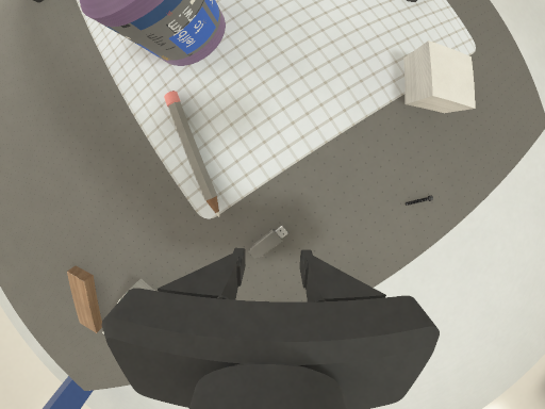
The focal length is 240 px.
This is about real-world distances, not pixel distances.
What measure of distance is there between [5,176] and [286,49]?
0.423 m

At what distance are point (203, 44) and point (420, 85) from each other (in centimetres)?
15.1

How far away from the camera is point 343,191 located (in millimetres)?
170

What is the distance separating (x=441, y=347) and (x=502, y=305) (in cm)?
59.2

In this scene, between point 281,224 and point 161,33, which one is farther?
point 281,224

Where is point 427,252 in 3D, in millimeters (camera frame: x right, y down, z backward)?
(754, 236, -968)

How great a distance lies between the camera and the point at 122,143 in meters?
0.171

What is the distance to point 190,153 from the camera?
160mm

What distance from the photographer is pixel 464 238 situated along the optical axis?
0.938m

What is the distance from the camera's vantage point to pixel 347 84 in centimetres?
15.1

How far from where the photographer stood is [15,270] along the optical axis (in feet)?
0.770

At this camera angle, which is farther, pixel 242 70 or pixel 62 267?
pixel 62 267

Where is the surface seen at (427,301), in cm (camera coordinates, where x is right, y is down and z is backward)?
(85.2, 53.6, -103.5)

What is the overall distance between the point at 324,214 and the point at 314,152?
1.83 inches

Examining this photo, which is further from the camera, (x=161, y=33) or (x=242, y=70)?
(x=242, y=70)

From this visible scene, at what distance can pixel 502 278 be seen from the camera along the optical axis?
0.980 m

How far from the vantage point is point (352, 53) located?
0.144 m
